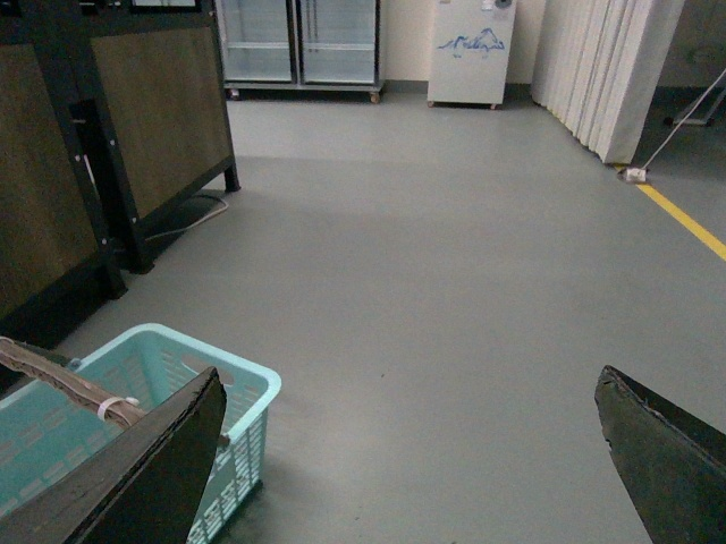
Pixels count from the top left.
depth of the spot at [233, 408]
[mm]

Maybe 630 millimeters.

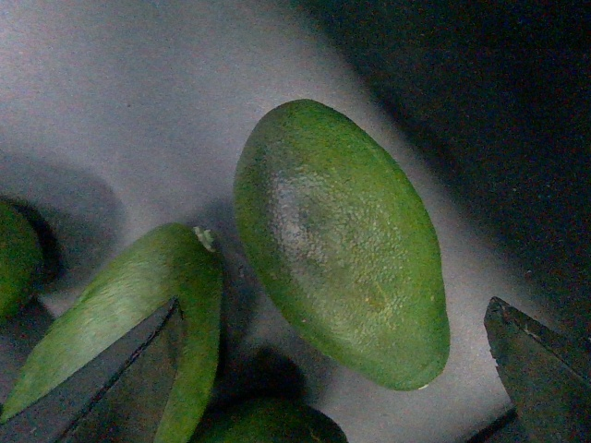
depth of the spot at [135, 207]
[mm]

Maybe 139 millimeters.

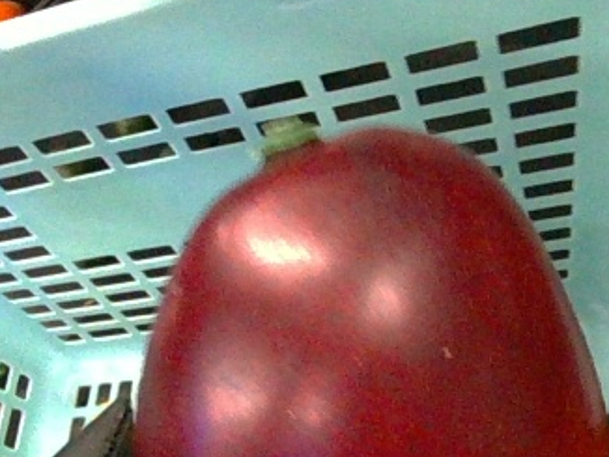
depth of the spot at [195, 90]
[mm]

Maybe 260 millimeters.

